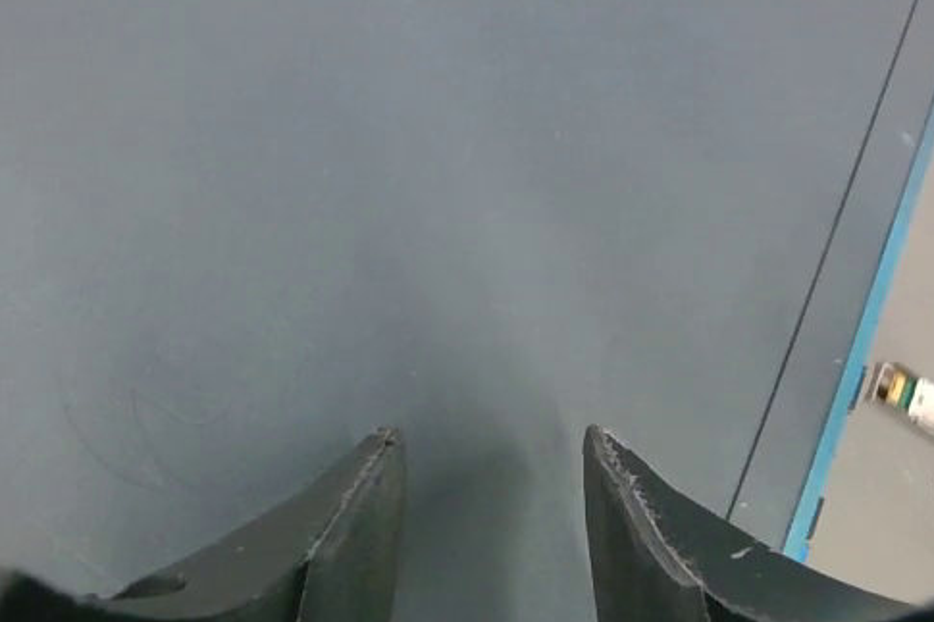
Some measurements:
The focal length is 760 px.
The depth of the switch at [933, 403] is 23 cm.
Lining my fingers up with the switch at [933, 403] takes a sideways move of 14 cm right.
